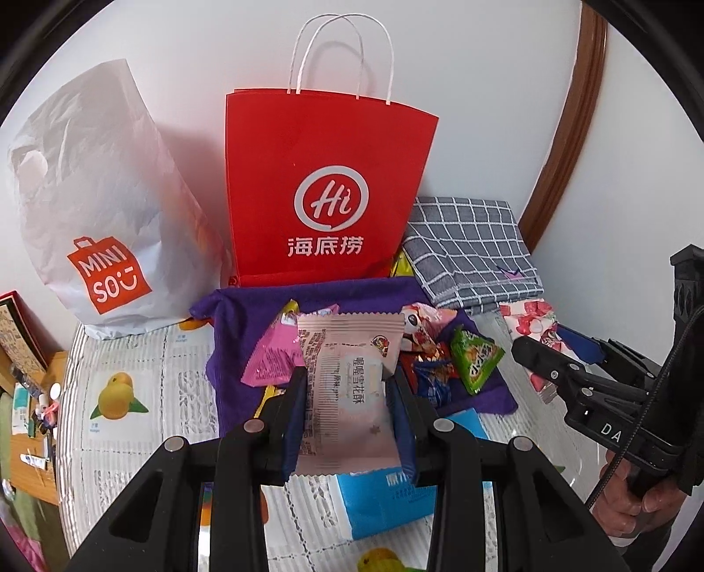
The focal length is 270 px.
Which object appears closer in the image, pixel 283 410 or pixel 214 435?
pixel 283 410

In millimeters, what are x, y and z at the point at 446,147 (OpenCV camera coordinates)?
(178, -283, 401)

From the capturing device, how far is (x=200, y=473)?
62 mm

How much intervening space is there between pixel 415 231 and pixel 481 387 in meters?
0.259

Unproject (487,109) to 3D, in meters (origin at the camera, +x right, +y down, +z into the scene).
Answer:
(0.260, -0.363, 0.352)

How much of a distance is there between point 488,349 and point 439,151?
34.3 centimetres

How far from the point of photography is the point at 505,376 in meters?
0.343

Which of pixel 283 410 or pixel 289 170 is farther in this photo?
pixel 289 170

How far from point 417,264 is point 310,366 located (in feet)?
1.032

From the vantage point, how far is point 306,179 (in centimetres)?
25.3

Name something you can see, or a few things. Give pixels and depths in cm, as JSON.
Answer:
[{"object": "red bag", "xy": [326, 176], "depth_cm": 25.7}, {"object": "pink packet", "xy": [348, 387], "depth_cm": 10.6}]

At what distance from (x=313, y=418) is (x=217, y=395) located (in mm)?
175

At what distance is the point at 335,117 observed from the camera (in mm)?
212

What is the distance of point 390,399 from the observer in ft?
0.336

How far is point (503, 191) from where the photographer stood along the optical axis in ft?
1.673

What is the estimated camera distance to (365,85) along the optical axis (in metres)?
0.289

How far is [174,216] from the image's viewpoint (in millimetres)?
221

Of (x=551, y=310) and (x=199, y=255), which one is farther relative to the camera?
(x=199, y=255)
